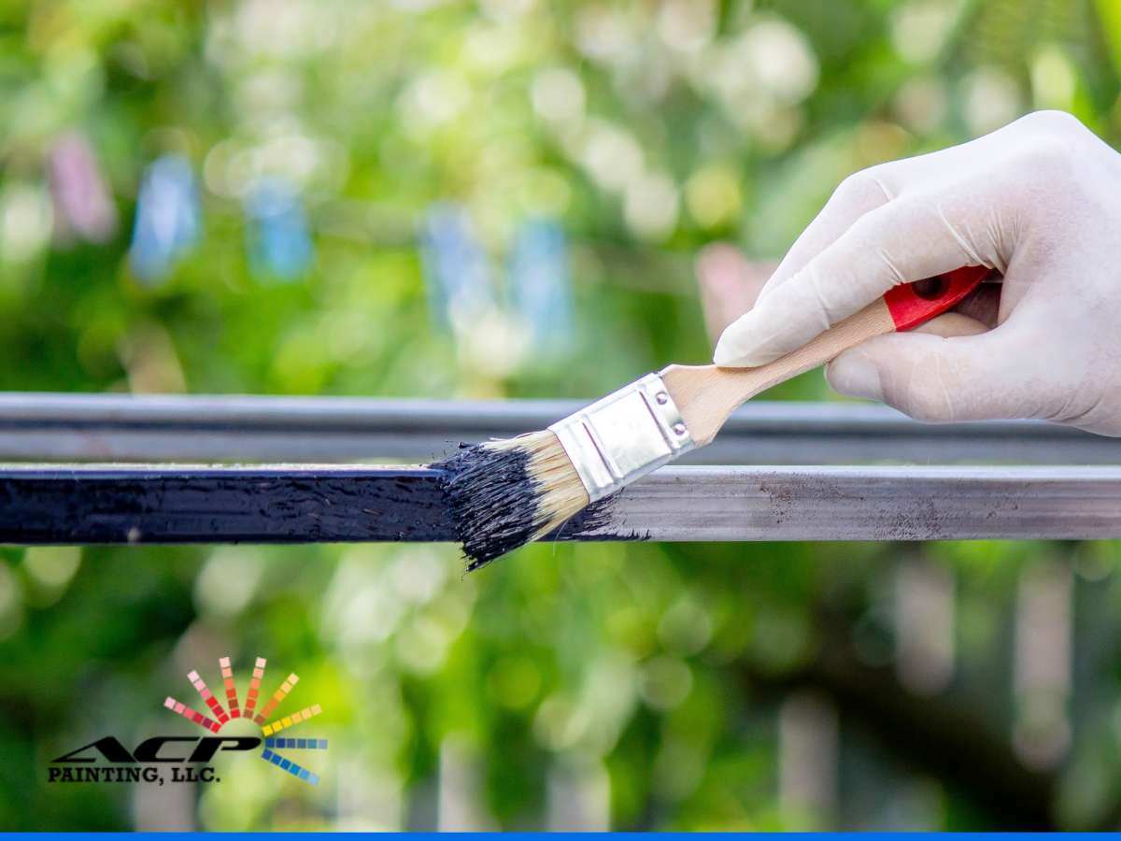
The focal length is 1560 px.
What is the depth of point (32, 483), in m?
0.40
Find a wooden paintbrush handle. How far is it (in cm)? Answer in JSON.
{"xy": [873, 320], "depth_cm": 47.5}
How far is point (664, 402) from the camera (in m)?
0.44
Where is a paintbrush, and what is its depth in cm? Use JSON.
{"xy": [645, 427], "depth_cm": 43.4}
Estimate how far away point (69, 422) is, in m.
0.49
